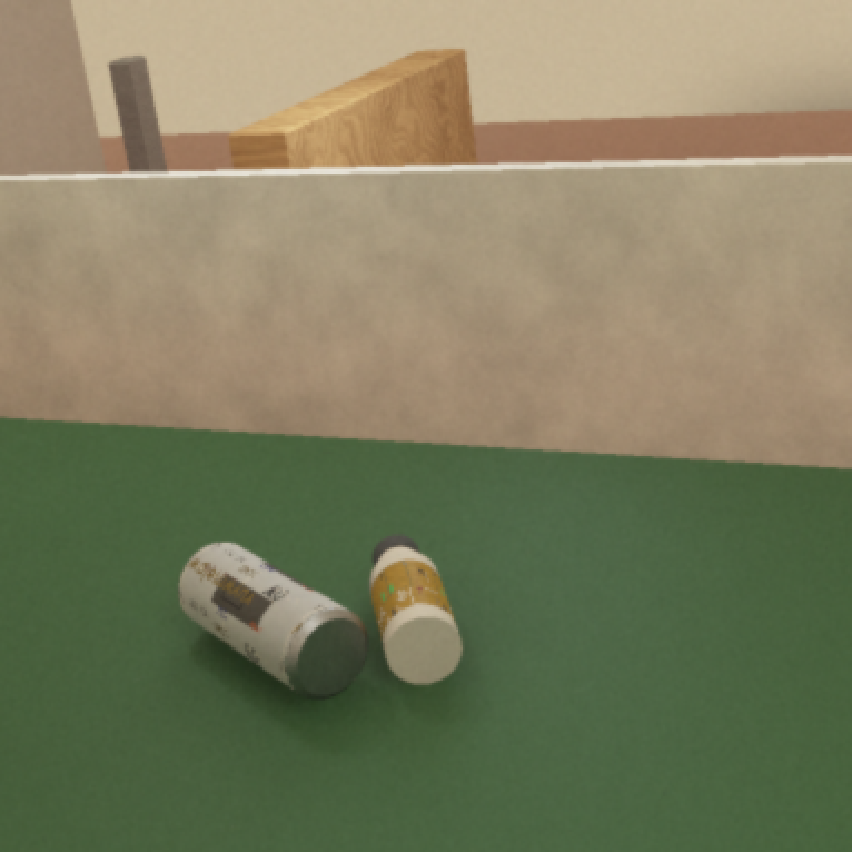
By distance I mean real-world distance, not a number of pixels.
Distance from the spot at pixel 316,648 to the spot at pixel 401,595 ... 0.062 metres
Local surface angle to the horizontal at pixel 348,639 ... 90 deg
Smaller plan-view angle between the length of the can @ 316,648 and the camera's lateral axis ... 54 deg
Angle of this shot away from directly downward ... 69 deg
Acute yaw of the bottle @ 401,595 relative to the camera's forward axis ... 6 deg
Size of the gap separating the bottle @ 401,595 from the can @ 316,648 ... 0.008 metres
